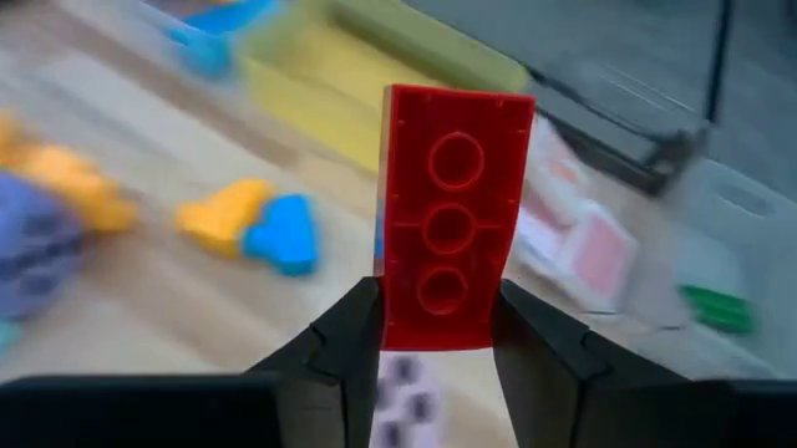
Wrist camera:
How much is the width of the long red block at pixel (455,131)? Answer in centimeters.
3 cm wide.
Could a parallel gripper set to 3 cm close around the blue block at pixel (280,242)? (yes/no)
no
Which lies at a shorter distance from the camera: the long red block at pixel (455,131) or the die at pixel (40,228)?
The long red block is closest.
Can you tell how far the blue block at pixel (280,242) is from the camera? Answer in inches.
Its depth is about 13 in.
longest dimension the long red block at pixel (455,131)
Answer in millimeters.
close to 63 mm
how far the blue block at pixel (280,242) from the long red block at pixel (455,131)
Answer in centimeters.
About 26 cm apart.
